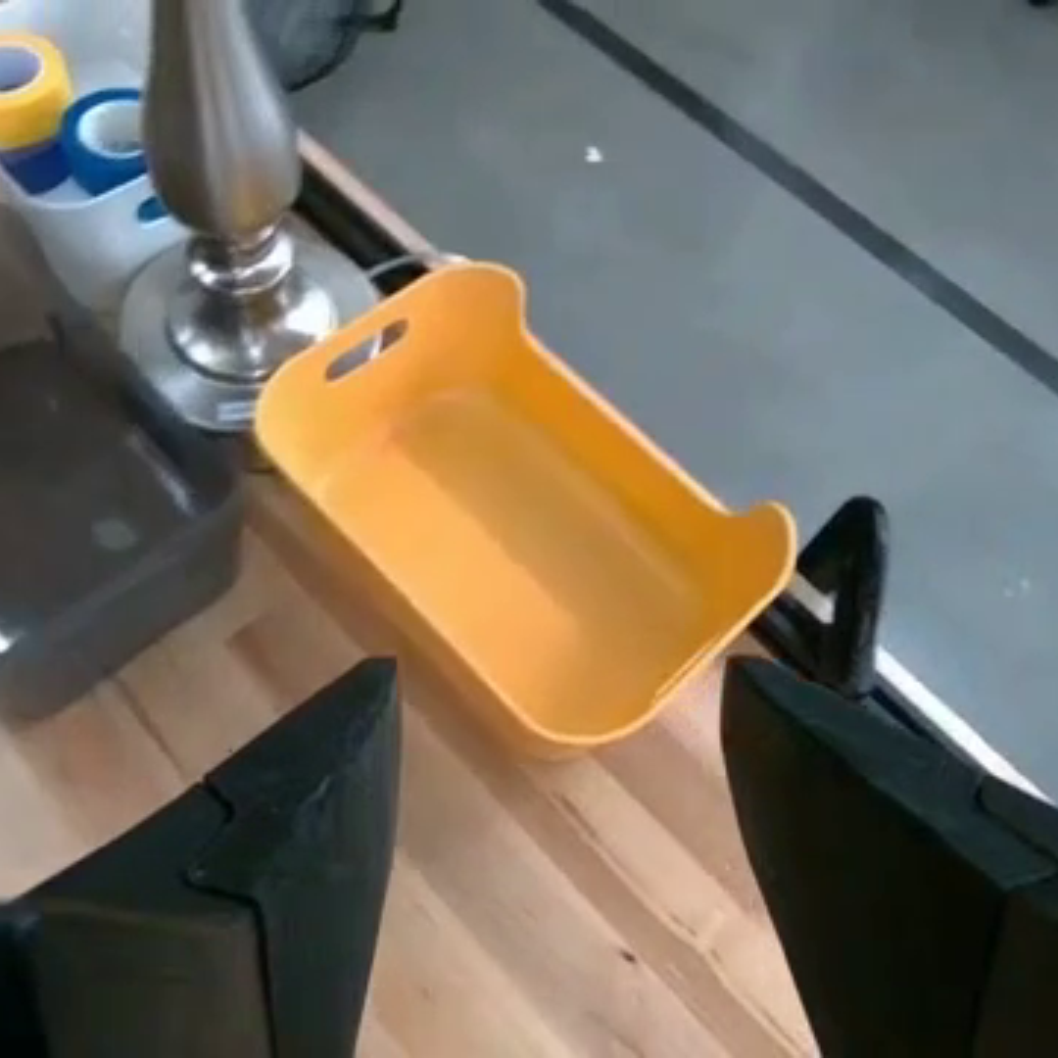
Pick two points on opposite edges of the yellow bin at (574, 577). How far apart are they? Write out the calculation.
Physical size ≈ 21.2 cm
Edges: (349, 327), (692, 670)
Size in the image = √((692 − 349)² + (670 − 327)²) = 485 px
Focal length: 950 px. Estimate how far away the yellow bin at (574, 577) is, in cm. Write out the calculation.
Depth = focal length × physical size ÷ size in the image = 950 × 21.2 ÷ 485 = 41.5 cm
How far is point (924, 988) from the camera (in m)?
0.067
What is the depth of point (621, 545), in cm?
45.4
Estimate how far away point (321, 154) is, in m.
0.557
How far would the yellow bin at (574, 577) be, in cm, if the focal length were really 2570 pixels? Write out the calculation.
Depth = focal length × physical size ÷ size in the image = 2570 × 21.2 ÷ 485 = 112.3 cm
